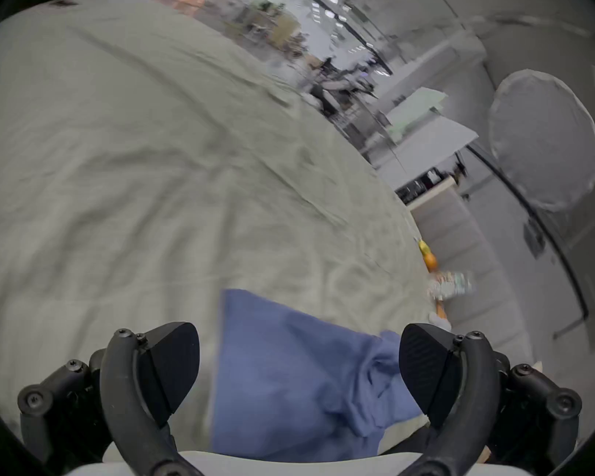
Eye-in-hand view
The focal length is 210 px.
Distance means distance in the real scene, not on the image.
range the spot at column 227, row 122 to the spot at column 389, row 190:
96.7 cm
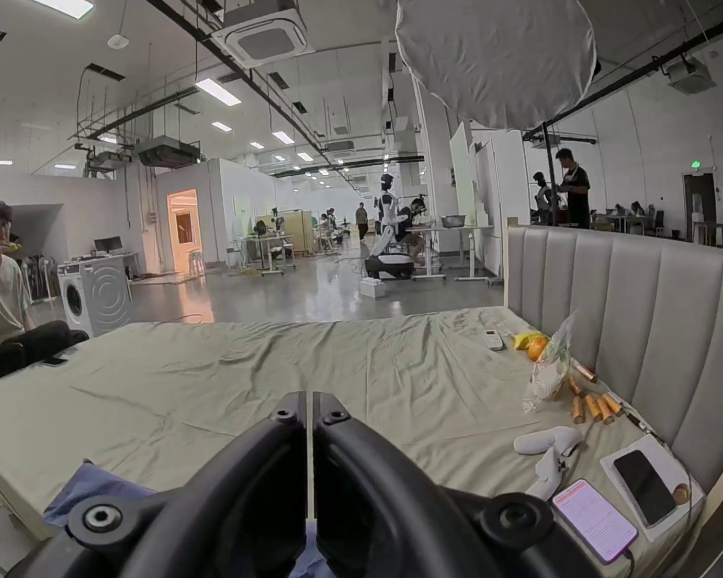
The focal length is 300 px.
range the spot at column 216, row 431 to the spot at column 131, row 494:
24.7 cm
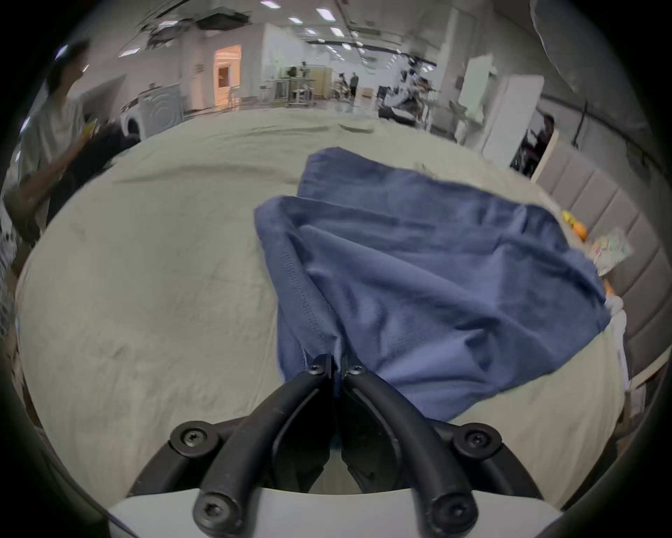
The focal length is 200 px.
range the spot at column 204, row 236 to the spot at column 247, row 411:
14.1 cm
